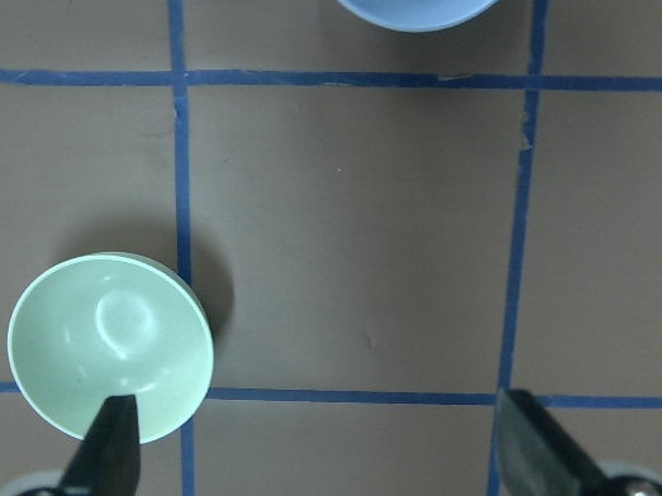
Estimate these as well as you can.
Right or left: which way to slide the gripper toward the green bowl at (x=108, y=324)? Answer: left
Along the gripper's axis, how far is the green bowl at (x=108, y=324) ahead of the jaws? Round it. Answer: 27cm
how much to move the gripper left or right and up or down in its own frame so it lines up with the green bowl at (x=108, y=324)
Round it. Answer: left by 13cm / down by 7cm
